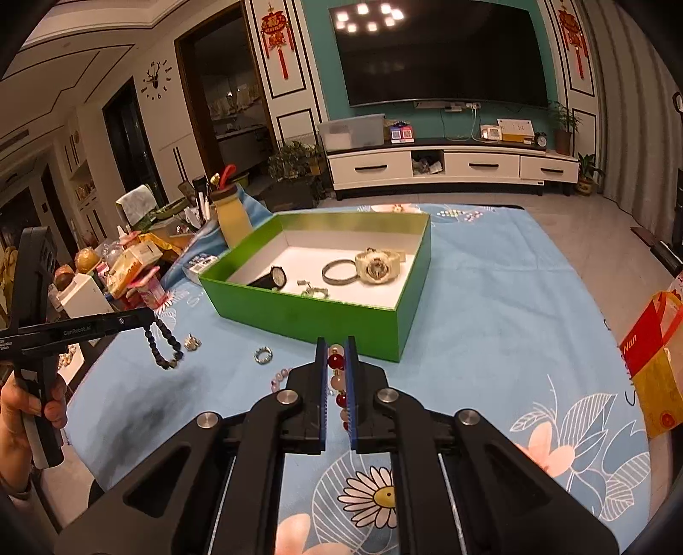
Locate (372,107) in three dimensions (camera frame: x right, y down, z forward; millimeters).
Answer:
(280, -1349, 1758)

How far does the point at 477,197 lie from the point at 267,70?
199.3 cm

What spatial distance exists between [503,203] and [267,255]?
1.754 m

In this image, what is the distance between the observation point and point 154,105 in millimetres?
1932

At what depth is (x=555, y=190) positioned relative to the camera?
5.292 ft

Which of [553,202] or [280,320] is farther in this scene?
[553,202]

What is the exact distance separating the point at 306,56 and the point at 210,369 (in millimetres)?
2279

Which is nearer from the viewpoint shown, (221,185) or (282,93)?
(221,185)

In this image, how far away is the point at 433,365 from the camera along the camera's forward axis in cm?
24.0

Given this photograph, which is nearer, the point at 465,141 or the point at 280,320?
the point at 280,320

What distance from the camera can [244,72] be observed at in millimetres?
2965

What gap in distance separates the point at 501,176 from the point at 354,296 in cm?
184.9

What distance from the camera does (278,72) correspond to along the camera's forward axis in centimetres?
166.0

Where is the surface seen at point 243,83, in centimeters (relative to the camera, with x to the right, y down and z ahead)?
(-148.5, -306.3, 309.2)

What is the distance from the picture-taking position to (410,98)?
5.273 feet

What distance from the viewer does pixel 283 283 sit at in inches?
15.77

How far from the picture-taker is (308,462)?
182 millimetres
